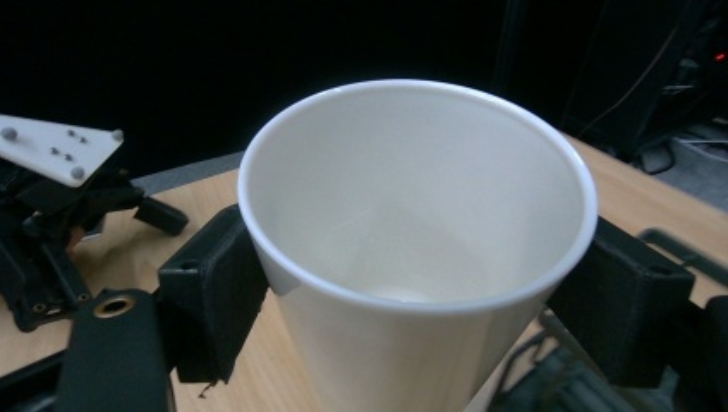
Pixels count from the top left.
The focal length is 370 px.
How far from pixel (608, 59) is pixel (727, 115)?
(A) 0.207 m
(B) 0.432 m
(C) 0.901 m
(D) 1.879 m

C

How far from pixel (665, 50) is pixel (687, 158)?
(A) 2.917 m
(B) 1.342 m
(C) 0.617 m

C

How far from pixel (684, 256) is pixel (605, 86)?
(A) 4.728 m
(B) 2.298 m
(C) 1.117 m
(D) 9.726 m

C

